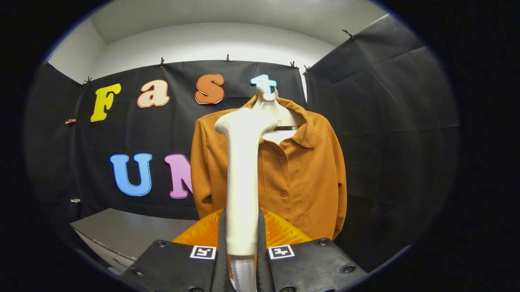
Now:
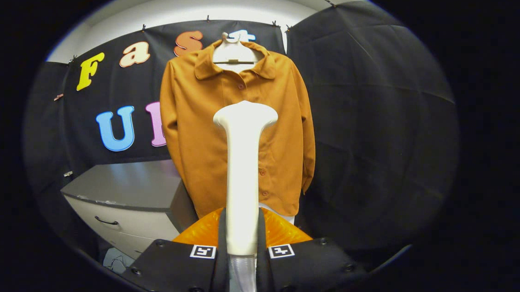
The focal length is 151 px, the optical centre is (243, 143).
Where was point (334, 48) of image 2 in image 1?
[356, 94]
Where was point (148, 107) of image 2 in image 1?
[168, 158]
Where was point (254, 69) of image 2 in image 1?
[295, 137]
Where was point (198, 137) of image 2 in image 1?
hidden
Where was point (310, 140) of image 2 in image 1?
[344, 203]
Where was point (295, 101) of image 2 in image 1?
[333, 168]
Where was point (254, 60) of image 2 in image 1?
[292, 125]
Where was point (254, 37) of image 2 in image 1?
[275, 84]
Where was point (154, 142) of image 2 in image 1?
[173, 194]
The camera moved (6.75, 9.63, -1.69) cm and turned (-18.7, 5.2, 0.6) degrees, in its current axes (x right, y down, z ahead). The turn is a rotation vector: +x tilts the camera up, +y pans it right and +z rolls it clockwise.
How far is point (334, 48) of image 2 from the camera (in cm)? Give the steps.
In image 1: (356, 94)
Lens distortion: too large to triangulate
Estimated depth ≈ 56.9 cm
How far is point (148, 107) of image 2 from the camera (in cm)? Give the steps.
In image 1: (168, 158)
Lens distortion: too large to triangulate
Estimated depth ≈ 78.1 cm
